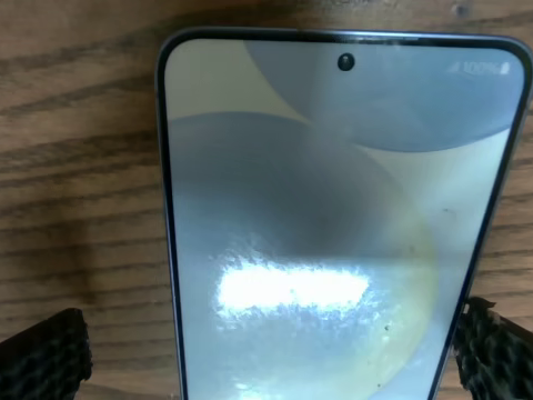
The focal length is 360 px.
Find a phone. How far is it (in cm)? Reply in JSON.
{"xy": [339, 132], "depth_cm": 7.5}
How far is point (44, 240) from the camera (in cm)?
9.6
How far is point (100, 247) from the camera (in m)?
0.096
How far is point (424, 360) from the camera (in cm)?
10.0
